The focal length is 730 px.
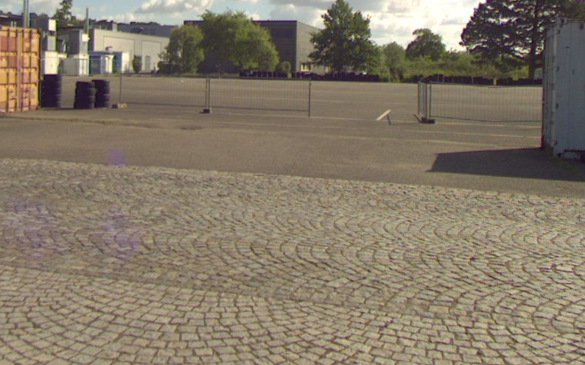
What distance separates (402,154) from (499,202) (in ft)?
14.8

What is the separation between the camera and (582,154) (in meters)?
14.5

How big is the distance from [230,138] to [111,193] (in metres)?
6.95

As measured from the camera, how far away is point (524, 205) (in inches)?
364

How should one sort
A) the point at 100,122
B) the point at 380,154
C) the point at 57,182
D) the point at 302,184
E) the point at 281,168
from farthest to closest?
1. the point at 100,122
2. the point at 380,154
3. the point at 281,168
4. the point at 302,184
5. the point at 57,182

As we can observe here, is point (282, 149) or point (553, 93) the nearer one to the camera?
point (282, 149)

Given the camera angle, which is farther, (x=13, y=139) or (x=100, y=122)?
(x=100, y=122)

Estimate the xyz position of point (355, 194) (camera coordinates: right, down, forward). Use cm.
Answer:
(75, 13, 938)

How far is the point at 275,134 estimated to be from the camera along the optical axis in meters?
16.8

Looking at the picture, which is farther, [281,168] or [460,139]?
[460,139]

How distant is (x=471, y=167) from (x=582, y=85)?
3421mm

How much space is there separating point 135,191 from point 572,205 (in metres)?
5.26

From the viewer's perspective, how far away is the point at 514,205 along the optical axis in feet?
30.4

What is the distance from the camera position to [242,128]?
60.9 feet

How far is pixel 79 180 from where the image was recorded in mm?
9628

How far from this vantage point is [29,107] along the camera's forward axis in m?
22.5

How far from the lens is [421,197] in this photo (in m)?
9.46

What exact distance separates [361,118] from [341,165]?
9.91 m

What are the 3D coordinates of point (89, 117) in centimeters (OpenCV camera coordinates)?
(-568, -172, 1991)

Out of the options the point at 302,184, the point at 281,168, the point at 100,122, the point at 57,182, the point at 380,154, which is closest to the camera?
the point at 57,182

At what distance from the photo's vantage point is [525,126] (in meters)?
20.8

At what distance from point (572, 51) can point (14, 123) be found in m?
12.6

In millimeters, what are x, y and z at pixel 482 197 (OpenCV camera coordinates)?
(2363, 152, 9731)
